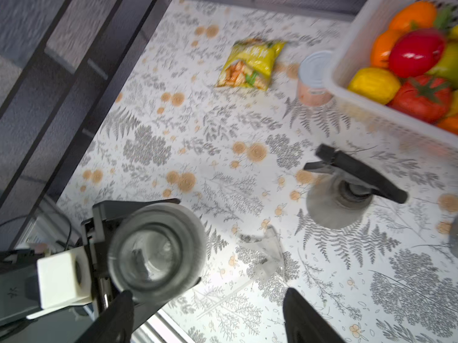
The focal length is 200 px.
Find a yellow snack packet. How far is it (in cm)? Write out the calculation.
Location: (247, 70)
Opposite edges: (229, 55), (271, 72)
Apparent size = √((271 - 229)² + (72 - 55)²) = 45 px
True size ≈ 10.4 cm
Distance from the camera = focal length × true size / apparent size = 200 × 10.4 / 45 = 46.2 cm
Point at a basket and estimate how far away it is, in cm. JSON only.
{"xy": [406, 127], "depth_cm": 28.1}
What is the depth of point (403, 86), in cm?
32.7
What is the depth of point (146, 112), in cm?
57.8
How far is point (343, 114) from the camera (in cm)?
40.7
